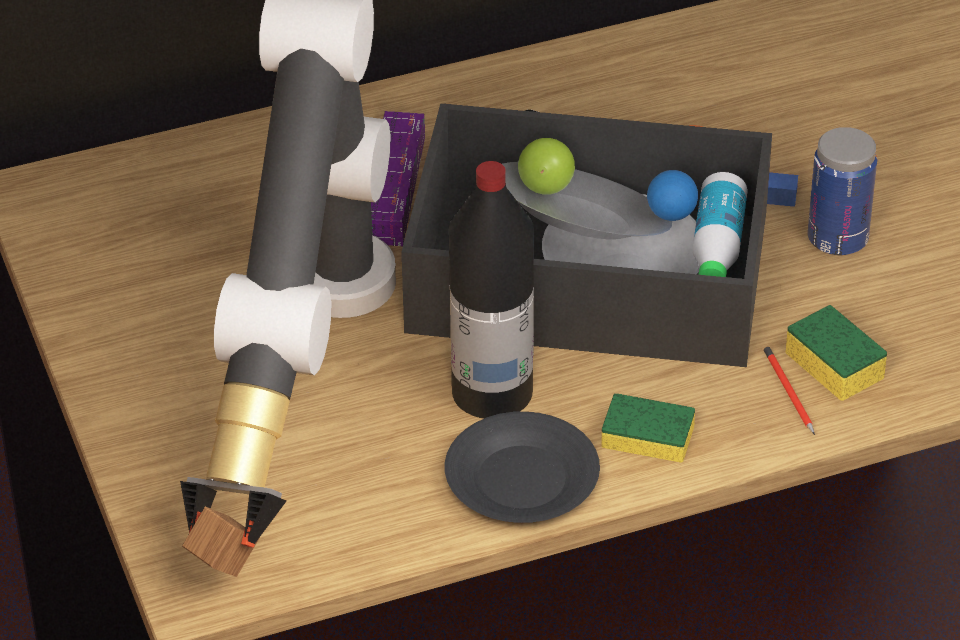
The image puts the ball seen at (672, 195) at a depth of 3.26 metres.
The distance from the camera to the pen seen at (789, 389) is 3.19 metres.
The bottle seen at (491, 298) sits 3.05 metres from the camera.
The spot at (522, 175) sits 3.30 metres from the camera.
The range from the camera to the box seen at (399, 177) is 3.41 metres.
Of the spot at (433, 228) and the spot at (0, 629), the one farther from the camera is the spot at (0, 629).
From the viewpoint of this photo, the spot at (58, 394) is 3.22 metres away.
